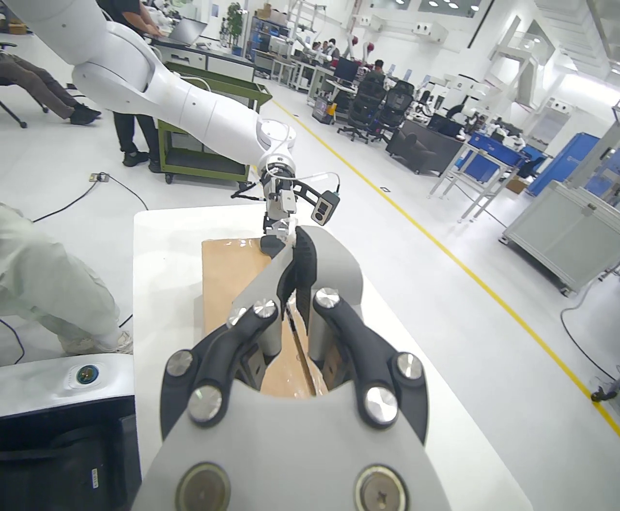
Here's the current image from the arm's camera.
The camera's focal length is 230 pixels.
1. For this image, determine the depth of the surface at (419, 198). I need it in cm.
284.8 centimeters.
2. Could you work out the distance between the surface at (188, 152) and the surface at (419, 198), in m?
2.599 meters.
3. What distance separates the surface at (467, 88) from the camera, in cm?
306.2 centimeters.
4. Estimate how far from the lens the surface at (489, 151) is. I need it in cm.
240.3 centimeters.
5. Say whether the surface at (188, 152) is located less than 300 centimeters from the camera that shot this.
Yes.
